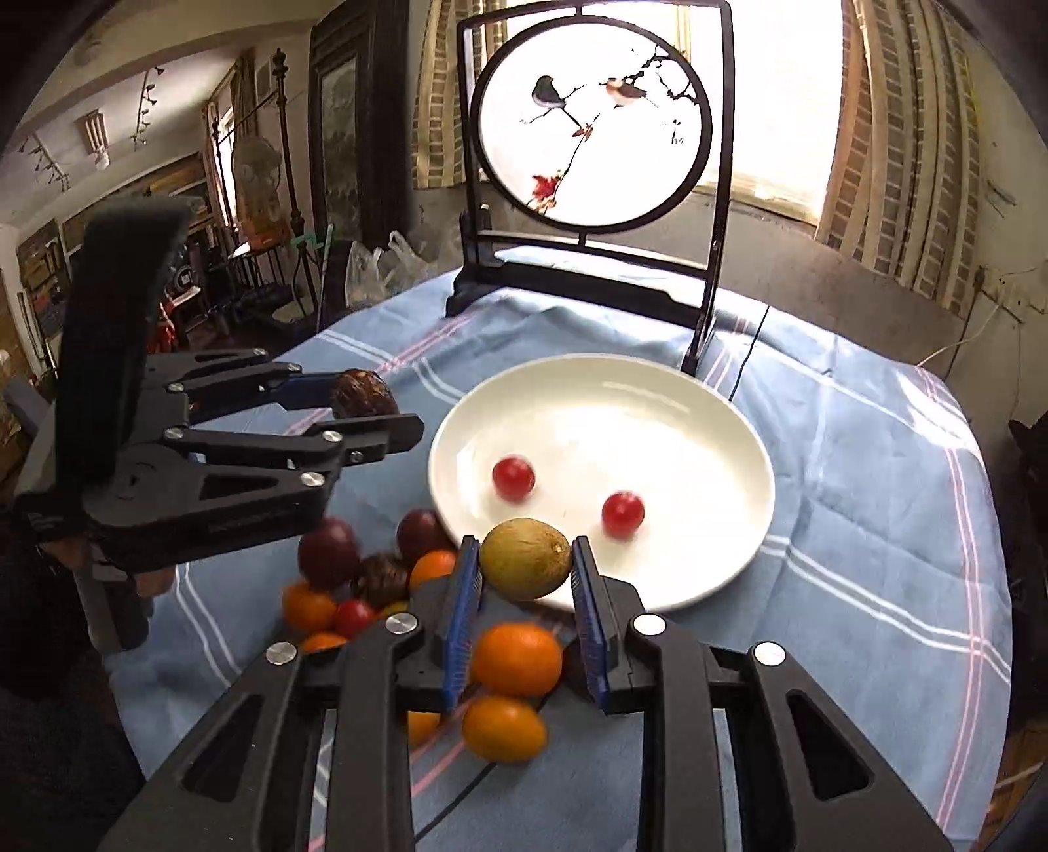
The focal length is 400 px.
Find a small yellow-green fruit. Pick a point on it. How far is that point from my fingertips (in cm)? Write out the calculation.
Where the fingertips would meet: pixel (530, 557), depth ≈ 12.9 cm
Small yellow-green fruit: pixel (526, 558), depth ≈ 10.8 cm
Forward = object depth − fingertip depth = 10.8 − 12.9 = -2.1 cm
Right of the fingertips ≈ -0.1 cm
Down from the fingertips ≈ -0.6 cm
Straight-line distance = √(forward² + right² + down²) = √((-2.1)² + (-0.1)² + (-0.6)²) = 2.2 cm
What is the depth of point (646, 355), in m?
0.458
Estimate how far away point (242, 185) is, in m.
1.667
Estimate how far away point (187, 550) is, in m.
0.082
